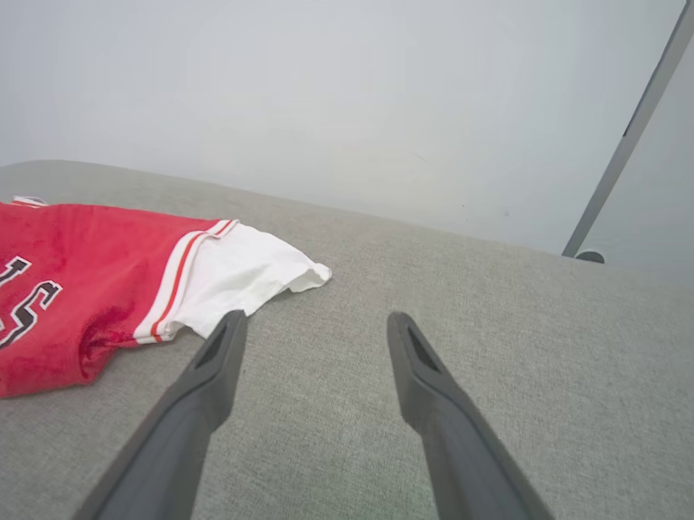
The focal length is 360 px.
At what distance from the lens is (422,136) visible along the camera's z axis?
1.786ft

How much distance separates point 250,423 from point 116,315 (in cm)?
10.8

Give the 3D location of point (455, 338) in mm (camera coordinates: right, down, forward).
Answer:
(74, 54, 256)

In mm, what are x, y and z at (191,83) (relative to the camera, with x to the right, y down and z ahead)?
(-256, -293, 564)

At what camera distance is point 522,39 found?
452mm

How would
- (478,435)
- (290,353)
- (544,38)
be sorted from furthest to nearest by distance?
(544,38), (290,353), (478,435)

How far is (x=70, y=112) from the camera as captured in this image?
63.8cm

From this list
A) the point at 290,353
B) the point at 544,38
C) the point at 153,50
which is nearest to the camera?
the point at 290,353

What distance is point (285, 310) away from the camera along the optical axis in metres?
0.260

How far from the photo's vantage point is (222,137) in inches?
23.83

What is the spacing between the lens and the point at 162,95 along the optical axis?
58.5cm

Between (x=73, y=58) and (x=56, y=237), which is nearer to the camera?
(x=56, y=237)

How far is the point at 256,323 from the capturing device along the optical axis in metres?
0.247

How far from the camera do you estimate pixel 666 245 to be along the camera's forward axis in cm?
58.9

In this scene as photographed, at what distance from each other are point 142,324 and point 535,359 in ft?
0.843

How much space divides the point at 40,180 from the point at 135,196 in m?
0.170

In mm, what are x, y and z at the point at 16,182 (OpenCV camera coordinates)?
(-442, -105, 428)

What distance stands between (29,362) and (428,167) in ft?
1.744

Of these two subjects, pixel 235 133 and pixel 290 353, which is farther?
pixel 235 133

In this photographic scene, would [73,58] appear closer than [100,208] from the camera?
No

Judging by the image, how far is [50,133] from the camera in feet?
2.207

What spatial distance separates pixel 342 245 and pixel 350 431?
182mm

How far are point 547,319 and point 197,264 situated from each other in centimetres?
26.7
